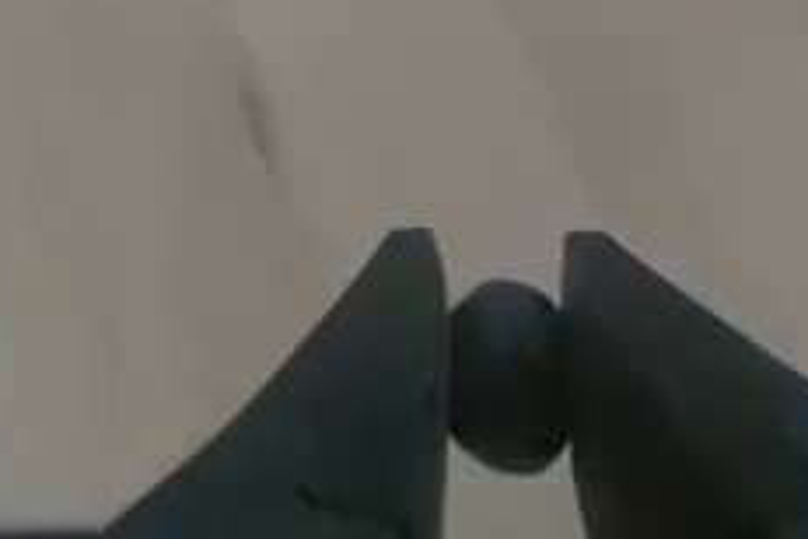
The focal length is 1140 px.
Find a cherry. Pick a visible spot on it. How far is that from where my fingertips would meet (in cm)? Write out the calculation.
Where the fingertips would meet: pixel (519, 294), depth: about 10.9 cm
Cherry: pixel (505, 372), depth: about 9.7 cm
Forward = object depth - fingertip depth = 9.7 - 10.9 = -1.2 cm
Right of the fingertips: about -0.2 cm
Down from the fingertips: about 0.5 cm
Straight-line distance = sqrt(forward^2 + right^2 + down^2) = sqrt((-1.2)^2 + (-0.2)^2 + 0.5^2) = 1.3 cm
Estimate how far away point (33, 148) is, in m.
0.22
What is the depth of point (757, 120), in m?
0.19
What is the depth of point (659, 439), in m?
0.07
